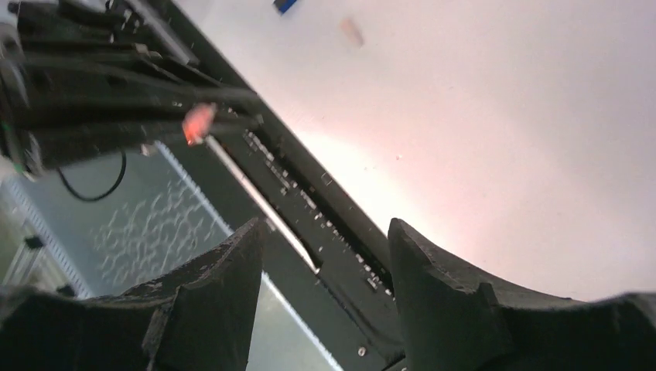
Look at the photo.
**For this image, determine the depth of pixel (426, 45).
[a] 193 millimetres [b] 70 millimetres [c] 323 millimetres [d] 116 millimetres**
c

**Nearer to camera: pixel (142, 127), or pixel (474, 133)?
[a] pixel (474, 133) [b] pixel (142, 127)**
b

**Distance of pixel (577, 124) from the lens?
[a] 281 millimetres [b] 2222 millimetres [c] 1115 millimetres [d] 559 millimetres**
a

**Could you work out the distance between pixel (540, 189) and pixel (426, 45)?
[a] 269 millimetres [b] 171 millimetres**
b

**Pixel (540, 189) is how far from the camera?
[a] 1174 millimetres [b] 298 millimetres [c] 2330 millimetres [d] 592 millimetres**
b

